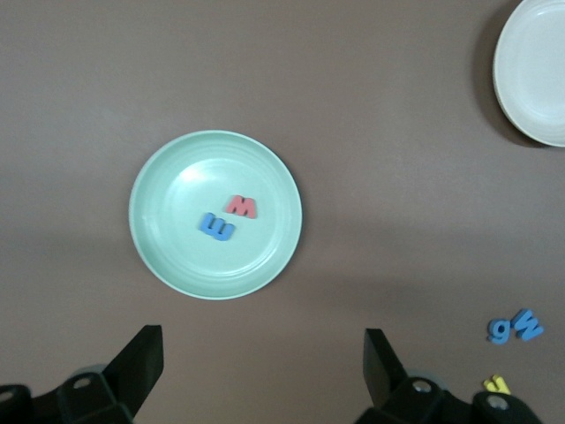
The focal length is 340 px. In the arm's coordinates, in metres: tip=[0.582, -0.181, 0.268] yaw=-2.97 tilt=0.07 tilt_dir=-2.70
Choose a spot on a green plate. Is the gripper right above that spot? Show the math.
Green plate: at (191, 180)
Going straight down, the gripper lands at: (262, 251)
Error right in the picture ≈ -0.084 m
Error up in the picture ≈ 0.090 m
Picture right, in the arm's axes = (cos(yaw), sin(yaw)) = (cos(-2.97), sin(-2.97)) = (-0.985, -0.171)
Picture up, in the arm's axes = (-sin(yaw), cos(yaw)) = (0.171, -0.985)
Move = error right × picture right + error up × picture up = -0.084 × (-0.985, -0.171) + 0.090 × (0.171, -0.985) = (0.098, -0.074) m
New position = tip + move = (0.582, -0.181) + (0.098, -0.074) = (0.680, -0.255) m
Distance to move = √(0.098² + (-0.074)²) = 0.123 m
Lined up (within 0.02 m)? 0.123 ≥ 0.02, so no
